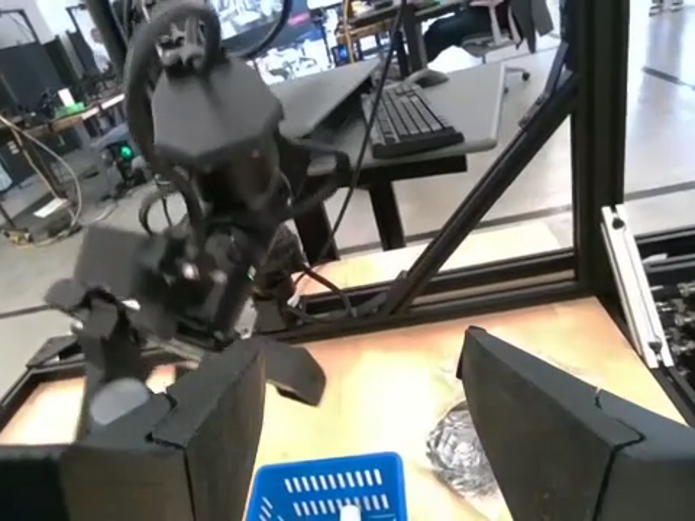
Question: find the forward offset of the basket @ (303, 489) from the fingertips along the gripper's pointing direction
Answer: Roughly 0.18 m ahead of the tips.

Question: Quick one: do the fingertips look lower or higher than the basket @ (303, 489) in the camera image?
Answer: The fingertips are higher in the camera image.

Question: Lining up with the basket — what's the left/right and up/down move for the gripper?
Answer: Translate 0.02 m left and 0.23 m down.

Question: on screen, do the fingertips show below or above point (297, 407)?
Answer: In the picture, the fingertips are above point (297, 407).

